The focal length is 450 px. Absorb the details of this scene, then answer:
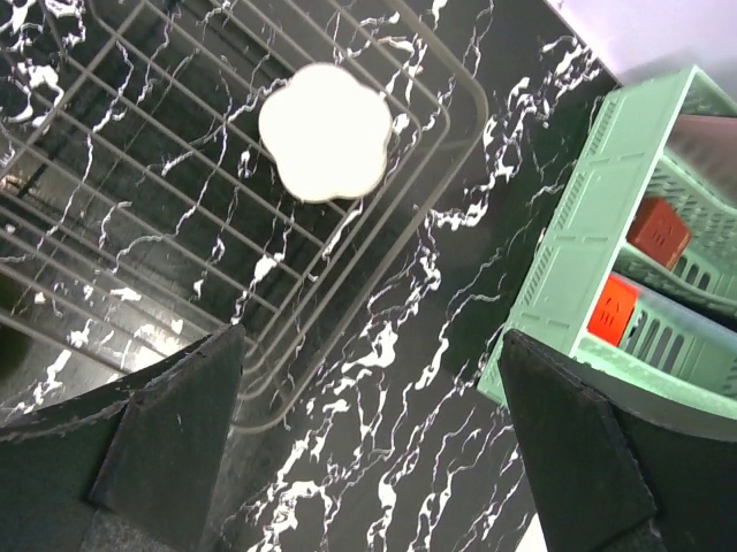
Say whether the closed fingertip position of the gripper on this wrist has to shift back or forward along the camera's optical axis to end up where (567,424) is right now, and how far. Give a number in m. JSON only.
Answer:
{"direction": "back", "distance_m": 0.052}

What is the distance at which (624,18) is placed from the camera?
398 mm

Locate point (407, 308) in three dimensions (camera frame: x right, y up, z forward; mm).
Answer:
(30, -25, 402)

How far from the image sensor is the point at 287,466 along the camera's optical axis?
0.381 m

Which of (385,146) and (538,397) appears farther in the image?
(385,146)

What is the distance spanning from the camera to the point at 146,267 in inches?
12.88

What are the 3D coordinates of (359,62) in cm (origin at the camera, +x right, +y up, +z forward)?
(-1.1, 17.7, 36.3)

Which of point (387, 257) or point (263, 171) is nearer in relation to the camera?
point (263, 171)

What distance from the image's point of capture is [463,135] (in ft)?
1.318

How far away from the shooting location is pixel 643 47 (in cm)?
41.4

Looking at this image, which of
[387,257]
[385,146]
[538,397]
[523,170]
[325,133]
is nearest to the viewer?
[538,397]

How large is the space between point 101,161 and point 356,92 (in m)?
0.183

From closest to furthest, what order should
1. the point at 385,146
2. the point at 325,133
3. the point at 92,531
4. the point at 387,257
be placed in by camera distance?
1. the point at 92,531
2. the point at 325,133
3. the point at 385,146
4. the point at 387,257

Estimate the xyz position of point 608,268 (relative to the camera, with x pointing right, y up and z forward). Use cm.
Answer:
(18.9, 1.0, 36.0)

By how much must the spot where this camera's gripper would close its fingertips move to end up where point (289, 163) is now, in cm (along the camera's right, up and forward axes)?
(-5.7, 10.2, 16.7)

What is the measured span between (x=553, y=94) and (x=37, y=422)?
18.43 inches

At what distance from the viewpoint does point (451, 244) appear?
410 mm

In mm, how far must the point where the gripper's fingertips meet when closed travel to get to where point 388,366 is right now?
260

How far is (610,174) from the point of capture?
400 millimetres

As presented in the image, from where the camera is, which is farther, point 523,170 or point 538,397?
point 523,170

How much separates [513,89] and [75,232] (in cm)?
37.9

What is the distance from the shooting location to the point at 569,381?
0.097 m

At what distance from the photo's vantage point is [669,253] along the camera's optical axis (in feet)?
1.366

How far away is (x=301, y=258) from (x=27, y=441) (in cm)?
30.8

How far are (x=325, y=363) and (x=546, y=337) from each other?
19.0cm

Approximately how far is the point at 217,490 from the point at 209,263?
184 mm

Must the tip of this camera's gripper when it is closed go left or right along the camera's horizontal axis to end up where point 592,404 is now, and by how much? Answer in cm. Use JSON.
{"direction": "right", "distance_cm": 4.4}
